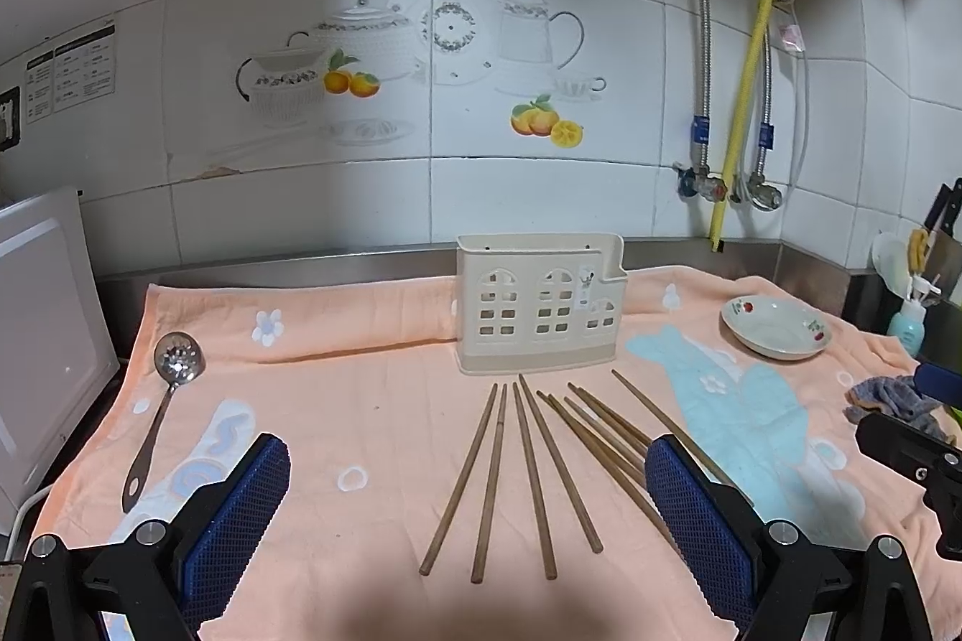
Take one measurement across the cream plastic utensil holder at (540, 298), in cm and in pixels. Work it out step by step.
True size: about 15.5 cm
Edge pixels: (540, 234), (542, 370)
Size in the image = sqrt((542 - 540)^2 + (370 - 234)^2) = 136 px
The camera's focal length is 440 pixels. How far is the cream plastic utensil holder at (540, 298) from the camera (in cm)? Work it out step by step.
Distance from the camera = focal length * true size / size in the image = 440 * 15.5 / 136 = 50.1 cm
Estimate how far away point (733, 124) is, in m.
0.542
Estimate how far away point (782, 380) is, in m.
0.457
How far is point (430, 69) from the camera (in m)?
0.464
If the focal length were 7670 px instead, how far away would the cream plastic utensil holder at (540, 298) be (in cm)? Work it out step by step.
Distance from the camera = focal length * true size / size in the image = 7670 * 15.5 / 136 = 874.2 cm
